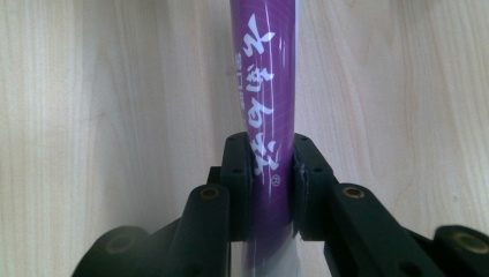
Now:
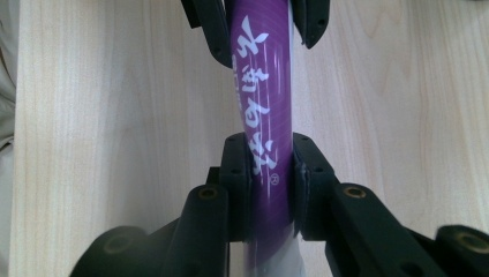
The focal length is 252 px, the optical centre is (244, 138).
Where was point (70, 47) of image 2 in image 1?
[38, 32]
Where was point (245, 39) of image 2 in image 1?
moved
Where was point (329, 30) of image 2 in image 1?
[307, 2]
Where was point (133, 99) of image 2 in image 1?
[107, 83]
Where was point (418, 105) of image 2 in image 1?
[402, 73]
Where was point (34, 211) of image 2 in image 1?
[10, 203]
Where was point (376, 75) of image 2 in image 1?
[358, 45]
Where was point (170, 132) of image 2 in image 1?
[147, 114]
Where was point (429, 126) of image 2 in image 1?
[414, 94]
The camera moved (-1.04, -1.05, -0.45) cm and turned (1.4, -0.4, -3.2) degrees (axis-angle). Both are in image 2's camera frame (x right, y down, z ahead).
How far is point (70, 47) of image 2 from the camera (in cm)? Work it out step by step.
In image 1: (38, 32)
Lens distortion: small
Without the rotation = (38, 32) rotated by (-1.4, 0.4, 3.2) degrees = (49, 29)
Disparity in x = 49 − 70 = -21 px
Pixels from centre = 49 − 244 = -195 px
Depth = (focal length × move right − pixels from centre × move ahead) ÷ disparity = (252 × (-1.04) − (-195) × (-0.45)) ÷ (-21) = (-262.08 − 87.75) ÷ (-21) = -349.83 ÷ (-21) = 16.7 cm
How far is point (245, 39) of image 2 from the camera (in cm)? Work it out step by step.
In image 1: it moved, so can't triangulate
Depth by eye ≈ 7.0 cm
